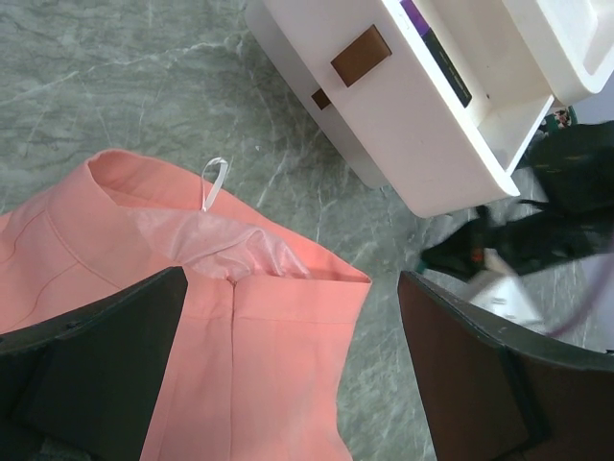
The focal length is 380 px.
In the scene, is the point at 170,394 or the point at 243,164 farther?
the point at 243,164

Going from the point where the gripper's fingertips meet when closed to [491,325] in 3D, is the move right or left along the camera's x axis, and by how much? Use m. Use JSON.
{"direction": "right", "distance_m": 0.051}

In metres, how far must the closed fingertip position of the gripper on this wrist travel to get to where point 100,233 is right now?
0.149

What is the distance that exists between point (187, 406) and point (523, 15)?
0.386m

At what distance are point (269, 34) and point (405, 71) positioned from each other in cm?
25.8

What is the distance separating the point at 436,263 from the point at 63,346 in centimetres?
42.6

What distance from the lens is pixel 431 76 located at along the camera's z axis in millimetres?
221

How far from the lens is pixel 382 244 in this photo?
0.484m

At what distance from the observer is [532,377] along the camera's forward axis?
0.204 ft

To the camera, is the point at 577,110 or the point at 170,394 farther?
the point at 577,110

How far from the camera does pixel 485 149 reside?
238 mm

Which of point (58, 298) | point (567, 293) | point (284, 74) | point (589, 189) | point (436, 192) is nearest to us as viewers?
point (58, 298)

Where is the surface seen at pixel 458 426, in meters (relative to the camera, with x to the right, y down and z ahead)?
(0.038, 0.048, 0.092)

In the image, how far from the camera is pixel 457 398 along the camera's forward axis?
93 mm

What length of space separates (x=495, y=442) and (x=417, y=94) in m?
0.205

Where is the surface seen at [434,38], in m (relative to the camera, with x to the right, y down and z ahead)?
(0.108, -0.163, 0.313)

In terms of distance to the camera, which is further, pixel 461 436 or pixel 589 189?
pixel 589 189

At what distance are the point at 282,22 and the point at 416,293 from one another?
21.6 cm

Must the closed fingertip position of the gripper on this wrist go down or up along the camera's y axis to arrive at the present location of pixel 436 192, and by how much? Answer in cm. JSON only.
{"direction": "up", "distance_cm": 4.7}

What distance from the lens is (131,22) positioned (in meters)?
0.355

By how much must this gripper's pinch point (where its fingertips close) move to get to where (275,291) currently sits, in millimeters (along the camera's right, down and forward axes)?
(-21, 35, 191)

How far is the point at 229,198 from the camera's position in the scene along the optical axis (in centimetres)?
35.9

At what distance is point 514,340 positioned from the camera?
3.14 inches

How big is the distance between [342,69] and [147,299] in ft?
0.635

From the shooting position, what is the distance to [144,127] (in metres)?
0.341

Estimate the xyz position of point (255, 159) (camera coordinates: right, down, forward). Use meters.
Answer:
(-0.054, -0.078, 0.402)

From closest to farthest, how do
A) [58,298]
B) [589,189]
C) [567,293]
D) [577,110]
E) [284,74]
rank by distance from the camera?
[58,298]
[589,189]
[284,74]
[567,293]
[577,110]
